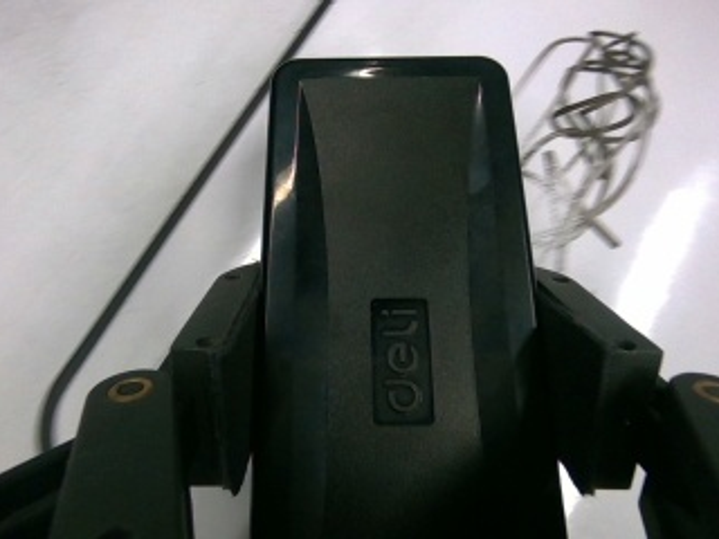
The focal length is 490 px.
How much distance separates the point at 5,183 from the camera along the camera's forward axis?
13.2 cm

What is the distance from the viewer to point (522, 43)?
140 millimetres

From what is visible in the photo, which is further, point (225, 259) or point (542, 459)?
point (225, 259)

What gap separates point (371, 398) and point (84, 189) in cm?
10.5

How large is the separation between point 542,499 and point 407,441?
2.2cm

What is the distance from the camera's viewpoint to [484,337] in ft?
0.254

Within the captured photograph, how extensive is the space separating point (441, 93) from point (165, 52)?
97 mm

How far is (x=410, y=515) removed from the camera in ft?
0.230

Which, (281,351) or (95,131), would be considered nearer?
(281,351)

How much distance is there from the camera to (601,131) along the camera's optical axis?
0.131 meters

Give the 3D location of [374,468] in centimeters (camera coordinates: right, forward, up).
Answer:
(0.2, 7.1, -2.9)

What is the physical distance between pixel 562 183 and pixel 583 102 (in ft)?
0.085

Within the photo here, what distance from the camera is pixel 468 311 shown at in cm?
7.9

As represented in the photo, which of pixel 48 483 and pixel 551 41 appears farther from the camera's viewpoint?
pixel 551 41

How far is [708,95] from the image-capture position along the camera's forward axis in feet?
0.440

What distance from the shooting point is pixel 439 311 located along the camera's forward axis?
0.078 meters

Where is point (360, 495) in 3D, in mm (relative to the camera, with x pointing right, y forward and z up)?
(0, 70, -33)

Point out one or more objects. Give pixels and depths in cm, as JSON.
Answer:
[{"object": "black eraser", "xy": [389, 293], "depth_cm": 7.9}]
